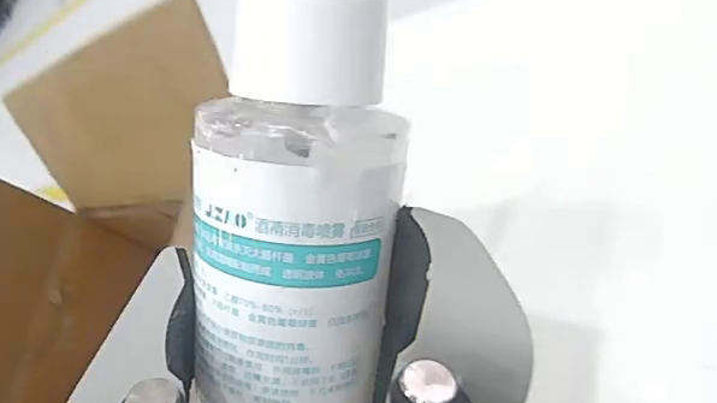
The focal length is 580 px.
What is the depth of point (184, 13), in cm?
29.6
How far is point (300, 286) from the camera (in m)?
0.09
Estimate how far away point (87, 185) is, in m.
0.50
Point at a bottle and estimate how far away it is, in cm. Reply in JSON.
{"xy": [298, 163], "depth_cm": 8.5}
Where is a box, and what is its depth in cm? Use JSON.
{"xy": [15, 290], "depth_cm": 52.2}
